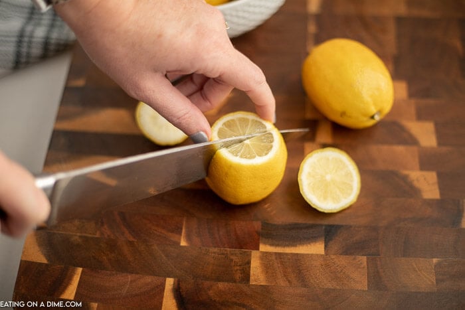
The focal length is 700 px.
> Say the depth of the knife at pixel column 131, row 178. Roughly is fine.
around 20 inches
